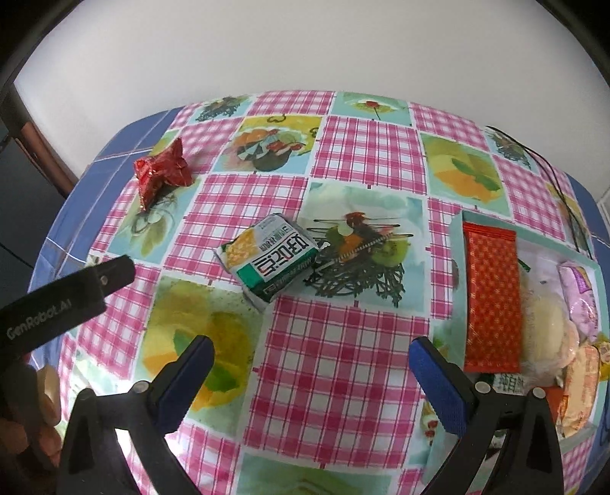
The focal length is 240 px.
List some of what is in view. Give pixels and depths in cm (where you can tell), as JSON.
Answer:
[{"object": "green-and-white snack packet", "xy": [269, 257], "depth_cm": 16.5}, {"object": "black cable", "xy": [549, 168]}, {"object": "orange-red packet", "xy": [492, 301], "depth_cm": 13.2}, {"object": "pink checked fruit-print cloth", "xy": [343, 343], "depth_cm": 16.2}, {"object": "pale green tray", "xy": [458, 244], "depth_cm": 16.3}]

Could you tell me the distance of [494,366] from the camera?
11.8 centimetres

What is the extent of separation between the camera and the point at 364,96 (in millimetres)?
287

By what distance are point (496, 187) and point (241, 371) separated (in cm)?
33.3

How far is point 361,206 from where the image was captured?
209 mm

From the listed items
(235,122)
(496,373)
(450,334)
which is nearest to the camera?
(496,373)

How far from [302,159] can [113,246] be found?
257mm

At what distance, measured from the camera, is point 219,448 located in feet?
0.425

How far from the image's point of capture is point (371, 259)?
18.7 cm

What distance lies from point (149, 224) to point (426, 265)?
11.59 inches

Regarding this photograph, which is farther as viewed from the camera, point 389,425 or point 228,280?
point 228,280

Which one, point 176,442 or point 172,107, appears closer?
point 176,442

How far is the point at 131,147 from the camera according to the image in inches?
12.64

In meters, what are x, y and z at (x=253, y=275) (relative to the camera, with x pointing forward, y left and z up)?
(0.157, 0.038, -0.005)

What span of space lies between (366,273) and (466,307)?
0.269ft

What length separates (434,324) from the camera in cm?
16.1

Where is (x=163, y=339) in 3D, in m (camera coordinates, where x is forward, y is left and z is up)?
(0.170, 0.128, -0.062)

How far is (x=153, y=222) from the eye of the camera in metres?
0.225
